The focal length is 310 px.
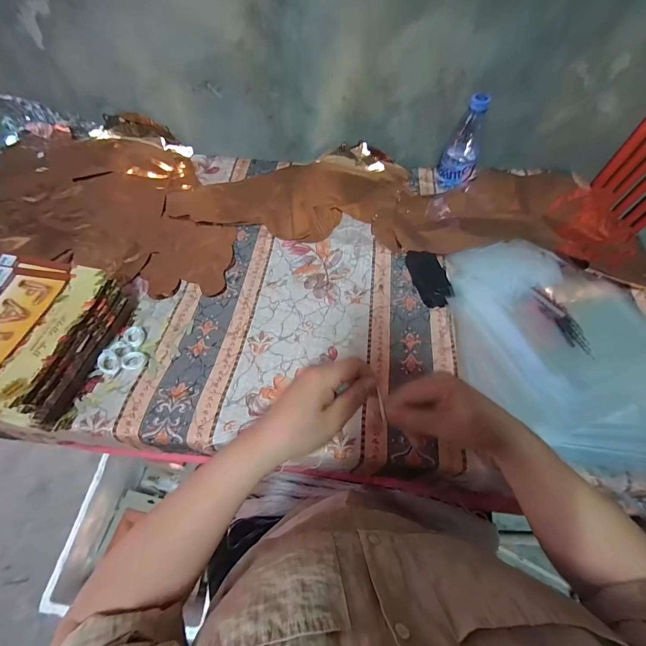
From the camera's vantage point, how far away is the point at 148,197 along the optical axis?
0.618 m

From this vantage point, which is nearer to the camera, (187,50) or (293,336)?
(293,336)

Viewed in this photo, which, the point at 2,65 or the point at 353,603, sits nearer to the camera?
the point at 353,603

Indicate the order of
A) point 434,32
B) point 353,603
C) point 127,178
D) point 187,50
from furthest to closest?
point 127,178 → point 187,50 → point 434,32 → point 353,603

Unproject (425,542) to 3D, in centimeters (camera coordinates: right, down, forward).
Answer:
(9.2, 19.7, 28.0)

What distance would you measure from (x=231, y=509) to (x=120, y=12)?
73.7cm

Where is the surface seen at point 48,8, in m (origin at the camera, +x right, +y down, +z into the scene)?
(-0.441, -0.505, 0.500)

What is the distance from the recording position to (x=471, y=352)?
0.443 m

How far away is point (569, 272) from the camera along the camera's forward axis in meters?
0.470

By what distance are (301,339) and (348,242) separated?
0.218 metres

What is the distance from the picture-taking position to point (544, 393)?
0.394 m

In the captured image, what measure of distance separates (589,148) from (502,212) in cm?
22.0

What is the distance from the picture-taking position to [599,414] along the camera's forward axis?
0.386 meters

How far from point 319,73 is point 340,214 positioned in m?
0.235

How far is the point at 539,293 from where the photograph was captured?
475 mm

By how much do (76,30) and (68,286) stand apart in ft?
1.468

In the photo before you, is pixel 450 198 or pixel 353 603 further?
pixel 450 198

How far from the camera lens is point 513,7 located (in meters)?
0.442

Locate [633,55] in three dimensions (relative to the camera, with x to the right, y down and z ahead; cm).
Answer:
(46.8, -40.3, 46.9)

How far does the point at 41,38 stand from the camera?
534 mm

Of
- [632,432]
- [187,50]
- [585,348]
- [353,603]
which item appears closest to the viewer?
[353,603]

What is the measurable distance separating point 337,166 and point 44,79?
58.0cm

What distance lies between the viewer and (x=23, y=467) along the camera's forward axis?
1005 millimetres
